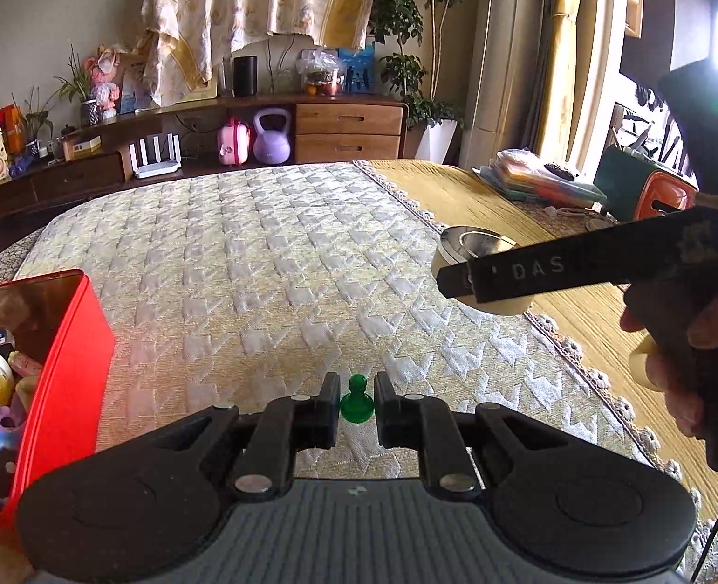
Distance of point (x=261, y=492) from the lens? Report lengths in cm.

6 cm.

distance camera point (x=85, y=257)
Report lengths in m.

0.31 m.

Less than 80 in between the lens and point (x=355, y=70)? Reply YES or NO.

YES.

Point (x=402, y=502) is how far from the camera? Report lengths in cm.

6 cm.

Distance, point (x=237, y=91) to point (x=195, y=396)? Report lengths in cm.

173 cm.

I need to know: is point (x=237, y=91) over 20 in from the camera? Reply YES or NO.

YES.

